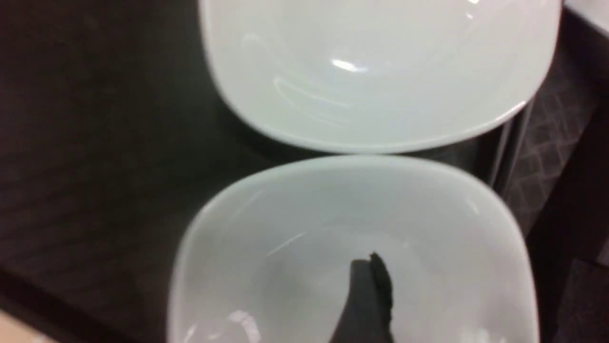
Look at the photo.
> How far into the scene is point 589,150, counting from the camera?
About 7.1in from the camera.
> How far into the scene is point 321,287, counting from the camera?
About 7.2in from the camera.
> How far into the scene is point 445,240, counting from the camera?
About 6.7in from the camera.
> How far into the scene is point 563,276, counting from the camera?
About 6.6in from the camera.
> How far into the scene is point 433,253, counting from the camera?
About 6.9in from the camera.
> How far into the scene is point 260,270, counting from the camera?
About 7.0in from the camera.
